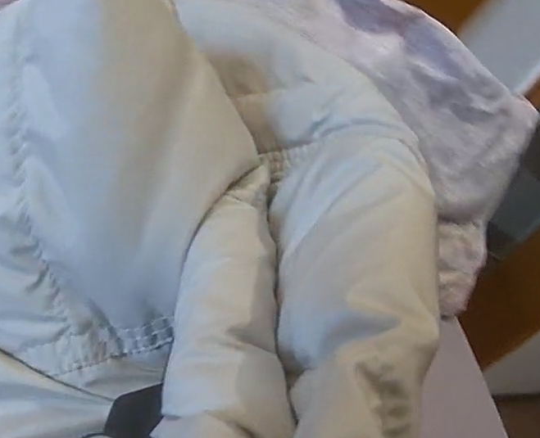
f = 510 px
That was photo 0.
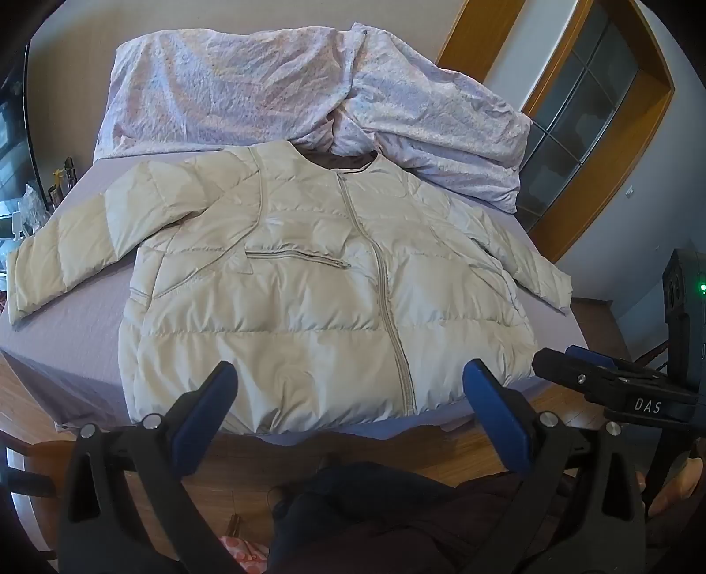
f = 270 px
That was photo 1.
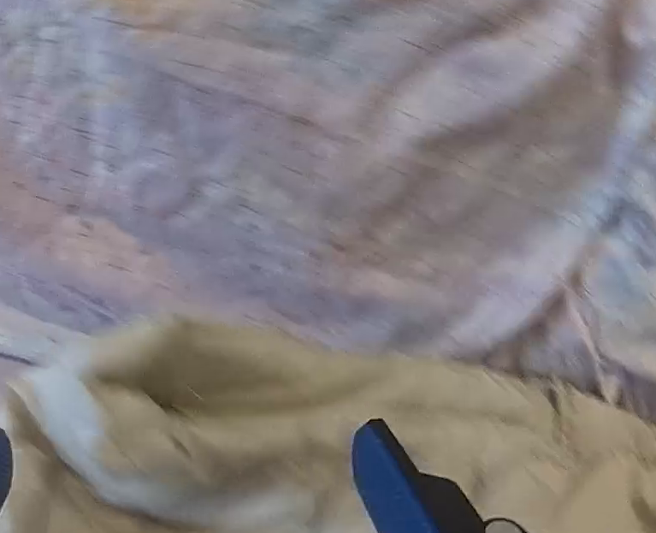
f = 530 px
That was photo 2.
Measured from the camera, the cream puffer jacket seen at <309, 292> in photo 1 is 10.6 inches away.
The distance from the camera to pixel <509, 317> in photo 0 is 62.0 inches.
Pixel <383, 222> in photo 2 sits 10.6 inches from the camera.
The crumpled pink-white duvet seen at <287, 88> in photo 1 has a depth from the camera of 17.9 inches.
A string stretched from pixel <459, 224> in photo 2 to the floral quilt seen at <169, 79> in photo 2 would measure 6.3 inches.
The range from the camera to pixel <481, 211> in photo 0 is 28.0 inches.
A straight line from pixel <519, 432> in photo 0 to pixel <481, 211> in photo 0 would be 72.9 inches long.
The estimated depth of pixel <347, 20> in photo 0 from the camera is 19.4 inches.
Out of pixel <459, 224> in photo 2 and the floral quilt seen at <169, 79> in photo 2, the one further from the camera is pixel <459, 224> in photo 2.
